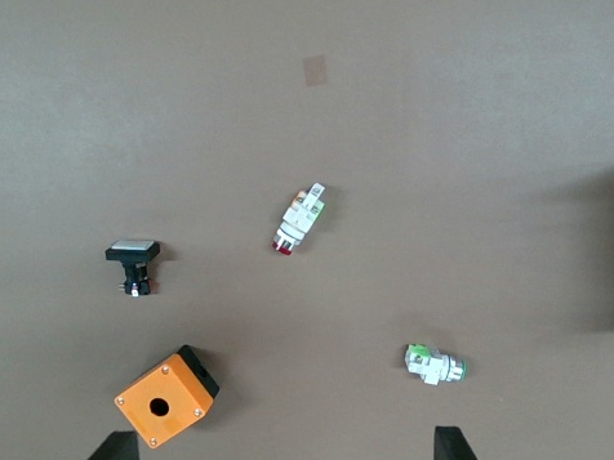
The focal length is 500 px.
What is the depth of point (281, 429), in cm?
60.8
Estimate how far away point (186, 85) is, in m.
0.541
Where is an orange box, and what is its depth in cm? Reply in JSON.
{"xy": [172, 397], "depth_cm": 53.6}
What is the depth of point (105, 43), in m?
0.538
